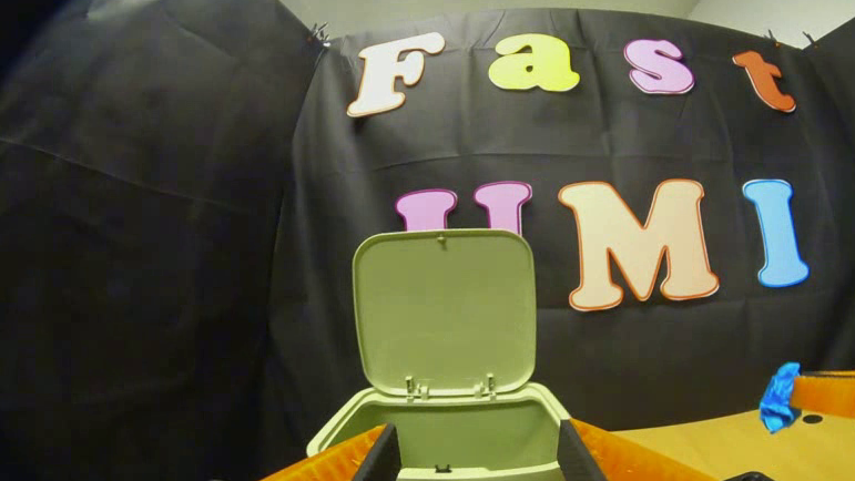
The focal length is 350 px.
**In terms of width, is the bin lid larger than 10cm?**
Yes

**the spot where the bin lid near (441, 280) is: what camera-relative move (left/right, up/down, forward/back) gets the pale green desktop bin near (496, 436) there? No need to be exact.**
Left by 6cm; up by 20cm; forward by 0cm

